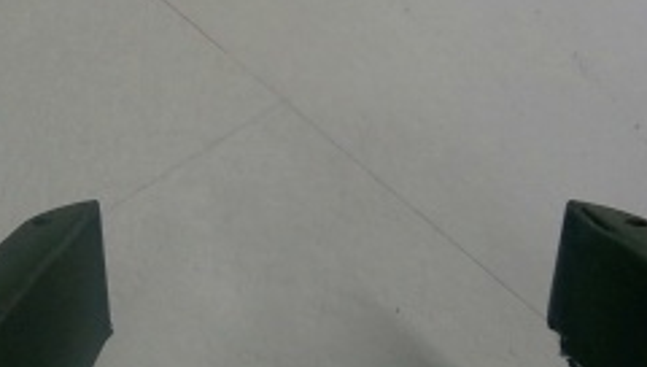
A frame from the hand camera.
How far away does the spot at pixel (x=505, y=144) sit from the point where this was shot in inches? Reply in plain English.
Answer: The distance between the lens and the spot at pixel (x=505, y=144) is 6.7 in.
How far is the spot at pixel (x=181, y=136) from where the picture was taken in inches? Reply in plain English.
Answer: Seen from the camera, the spot at pixel (x=181, y=136) lies at a depth of 6.2 in.
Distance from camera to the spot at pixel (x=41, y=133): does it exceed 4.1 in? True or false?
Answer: True.
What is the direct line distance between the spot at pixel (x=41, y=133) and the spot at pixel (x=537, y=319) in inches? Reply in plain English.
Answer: Measured point to point, the spot at pixel (x=41, y=133) and the spot at pixel (x=537, y=319) are 5.3 in apart.
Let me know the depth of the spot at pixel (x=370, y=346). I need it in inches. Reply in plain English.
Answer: The z-distance from the camera to the spot at pixel (x=370, y=346) is 5.1 in.
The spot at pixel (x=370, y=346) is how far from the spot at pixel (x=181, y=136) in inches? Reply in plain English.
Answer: In the real scene, the spot at pixel (x=181, y=136) and the spot at pixel (x=370, y=346) are separated by 2.9 in, point to point.
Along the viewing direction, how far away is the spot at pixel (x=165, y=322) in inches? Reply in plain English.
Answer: In camera coordinates, the spot at pixel (x=165, y=322) has a depth of 5.0 in.
